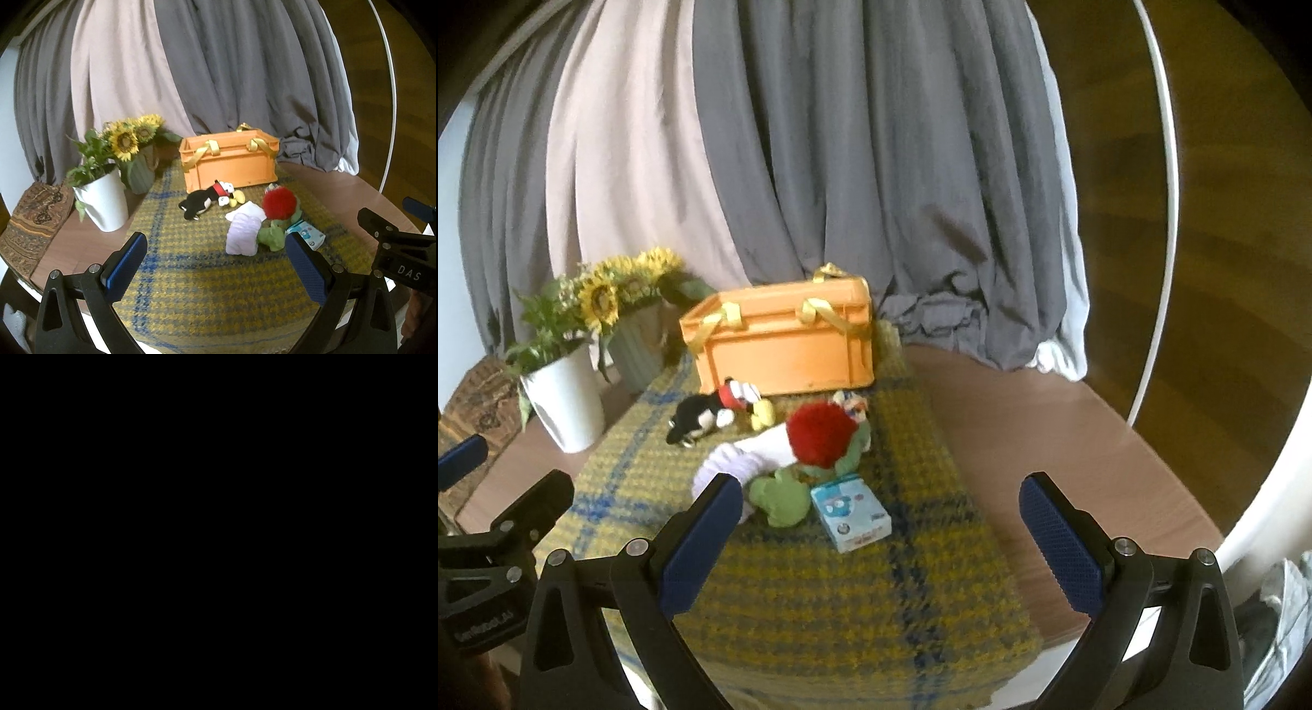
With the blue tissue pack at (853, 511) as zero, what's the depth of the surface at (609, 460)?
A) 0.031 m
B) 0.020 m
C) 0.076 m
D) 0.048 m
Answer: C
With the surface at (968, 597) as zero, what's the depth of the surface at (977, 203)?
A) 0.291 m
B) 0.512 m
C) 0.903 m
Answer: A
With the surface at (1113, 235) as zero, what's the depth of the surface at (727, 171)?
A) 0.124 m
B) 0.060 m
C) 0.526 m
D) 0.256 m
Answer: A
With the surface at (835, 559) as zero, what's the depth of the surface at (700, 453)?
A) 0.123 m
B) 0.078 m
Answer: A
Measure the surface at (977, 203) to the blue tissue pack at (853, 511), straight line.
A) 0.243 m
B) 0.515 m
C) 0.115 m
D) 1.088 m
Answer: B
